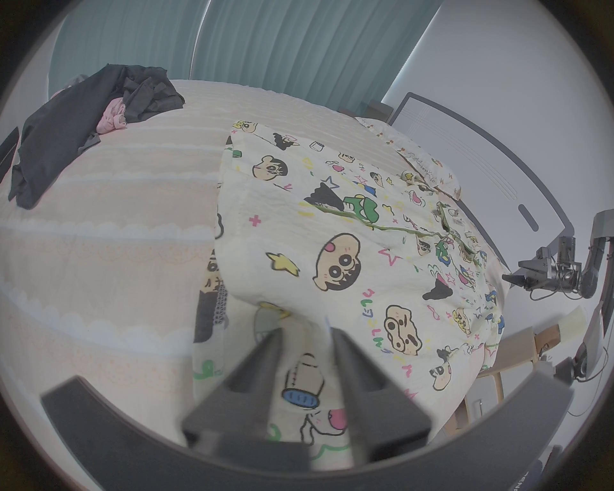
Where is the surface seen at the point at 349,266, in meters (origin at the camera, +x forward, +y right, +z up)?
(0.128, 0.034, -0.017)

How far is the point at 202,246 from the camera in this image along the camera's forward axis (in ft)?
0.350

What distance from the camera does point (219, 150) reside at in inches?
7.38

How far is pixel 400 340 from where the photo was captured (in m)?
0.111

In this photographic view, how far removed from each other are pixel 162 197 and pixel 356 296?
0.189 meters

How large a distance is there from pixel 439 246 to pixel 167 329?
35.6 cm

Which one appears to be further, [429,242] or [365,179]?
[365,179]

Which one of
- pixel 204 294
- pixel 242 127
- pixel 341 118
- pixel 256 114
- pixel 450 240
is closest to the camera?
pixel 204 294

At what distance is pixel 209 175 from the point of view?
15.2 centimetres

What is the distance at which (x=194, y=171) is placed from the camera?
150 mm

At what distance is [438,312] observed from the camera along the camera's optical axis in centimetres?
14.6

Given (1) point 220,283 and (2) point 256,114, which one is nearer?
(1) point 220,283

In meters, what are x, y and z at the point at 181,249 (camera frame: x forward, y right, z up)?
(0.099, -0.087, -0.003)

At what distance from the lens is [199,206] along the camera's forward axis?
0.412 ft

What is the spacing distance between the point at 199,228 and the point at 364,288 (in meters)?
0.139

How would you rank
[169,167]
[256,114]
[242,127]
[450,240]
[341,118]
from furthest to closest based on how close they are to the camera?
[341,118], [256,114], [450,240], [242,127], [169,167]

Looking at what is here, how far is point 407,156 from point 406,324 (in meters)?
0.832

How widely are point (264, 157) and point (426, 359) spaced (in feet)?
0.895

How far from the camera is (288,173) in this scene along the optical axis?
182 mm

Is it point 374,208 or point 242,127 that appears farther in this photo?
point 242,127

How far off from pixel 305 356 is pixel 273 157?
0.685ft

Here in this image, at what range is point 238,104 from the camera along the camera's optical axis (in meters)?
0.368

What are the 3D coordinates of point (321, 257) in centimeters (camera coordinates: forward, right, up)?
(12.4, 1.2, -0.9)
